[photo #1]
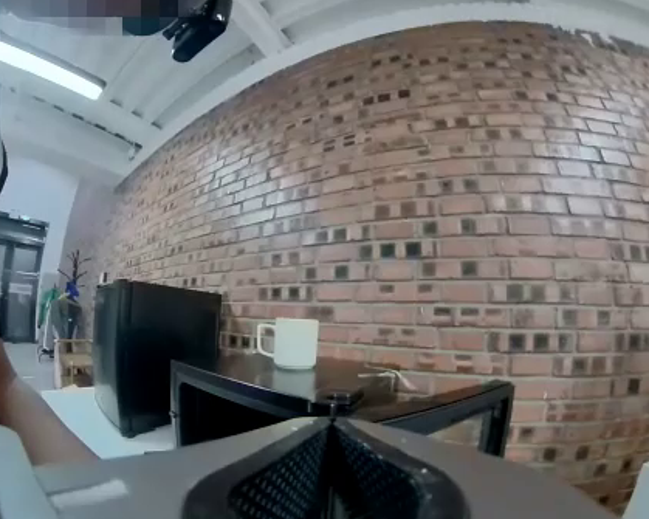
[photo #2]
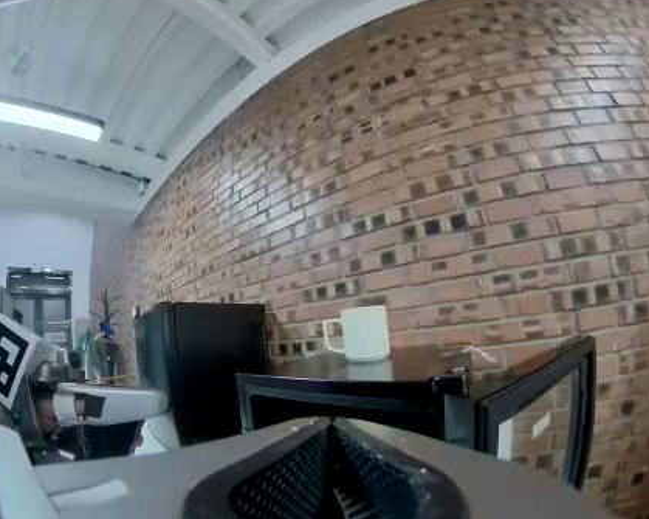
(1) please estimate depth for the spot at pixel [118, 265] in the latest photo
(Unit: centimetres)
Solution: 243.5cm
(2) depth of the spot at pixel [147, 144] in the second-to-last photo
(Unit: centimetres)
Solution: 193.1cm
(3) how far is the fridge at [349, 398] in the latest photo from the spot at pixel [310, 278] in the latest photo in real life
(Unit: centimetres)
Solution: 57.4cm
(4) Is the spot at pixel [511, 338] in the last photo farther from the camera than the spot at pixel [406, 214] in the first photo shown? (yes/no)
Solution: no
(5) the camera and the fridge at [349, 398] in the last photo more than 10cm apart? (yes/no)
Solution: yes
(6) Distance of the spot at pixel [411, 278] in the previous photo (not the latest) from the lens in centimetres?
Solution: 60.9cm
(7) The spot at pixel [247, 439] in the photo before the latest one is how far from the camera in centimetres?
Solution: 7.0cm
